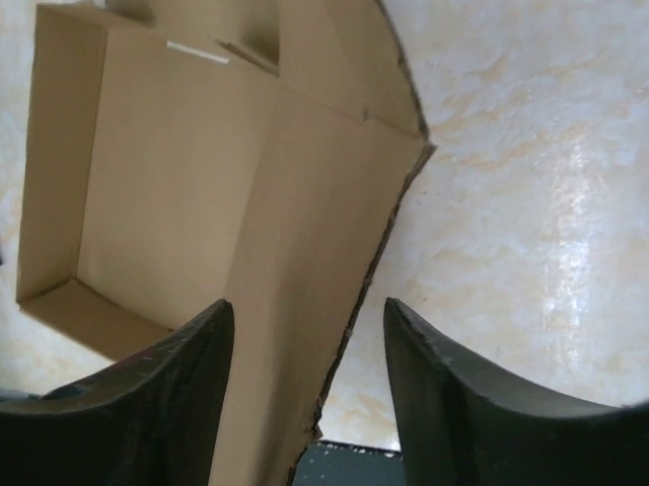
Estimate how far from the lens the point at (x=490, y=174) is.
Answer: 306 mm
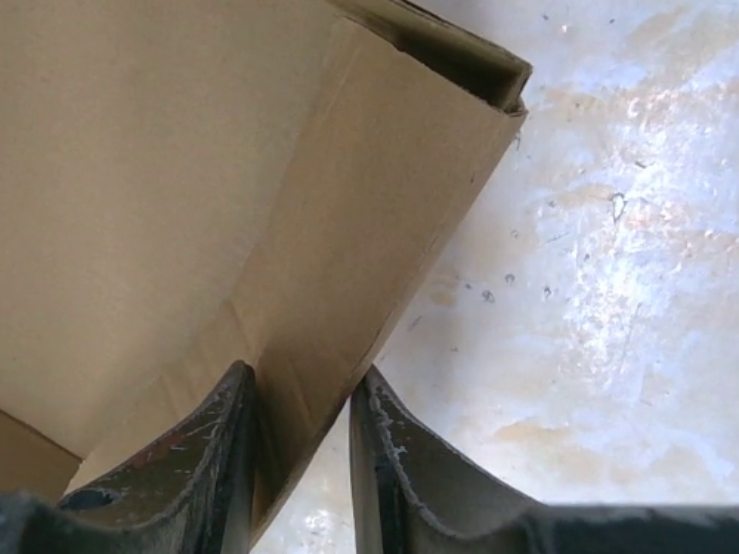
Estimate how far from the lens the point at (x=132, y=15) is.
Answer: 162 mm
